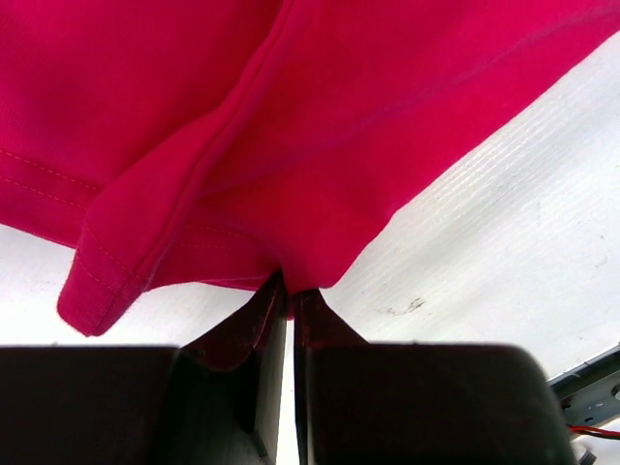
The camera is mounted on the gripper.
The camera sees pixel 88,294 at a depth of 122 mm.
The camera sees pixel 598,376 at a depth of 247 mm.
The camera sees pixel 466,245 at a depth of 153 mm.
The camera sees pixel 228,403 at a depth of 51 mm.
The camera sees pixel 248,47 at a depth of 94 mm.
The camera sees pixel 105,104 at a depth of 100 mm.
